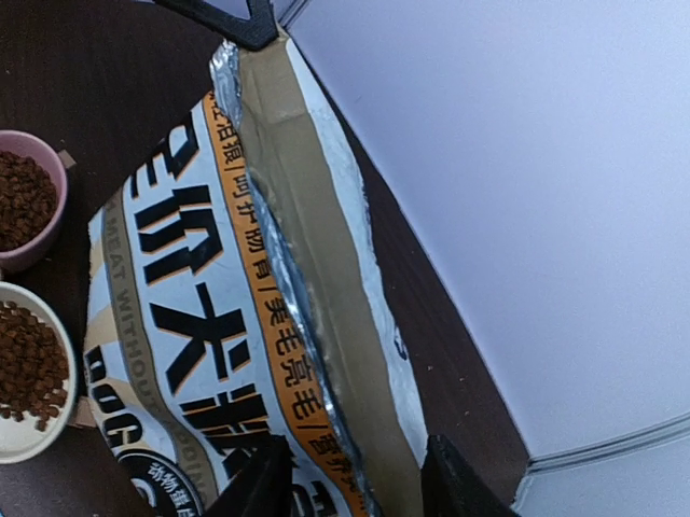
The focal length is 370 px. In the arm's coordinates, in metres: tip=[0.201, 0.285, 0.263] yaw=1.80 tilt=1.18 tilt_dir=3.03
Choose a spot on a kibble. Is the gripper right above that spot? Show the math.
Kibble: pixel (35, 212)
Where the gripper would land: (168, 462)
Offset right in the picture ≈ -0.175 m
Offset up in the picture ≈ 0.154 m
Picture right, in the arm's axes = (cos(yaw), sin(yaw)) = (cos(1.80), sin(1.80)) = (-0.227, 0.974)
Picture up, in the arm's axes = (-sin(yaw), cos(yaw)) = (-0.974, -0.227)
Move = offset right · picture right + offset up · picture up = -0.175 · (-0.227, 0.974) + 0.154 · (-0.974, -0.227) = (-0.110, -0.205) m
Target = tip + move = (0.201, 0.285) + (-0.110, -0.205) = (0.091, 0.080) m
Length of the move = √((-0.110)² + (-0.205)²) = 0.233 m
Lined up (within 0.02 m)? 0.233 ≥ 0.02, so no
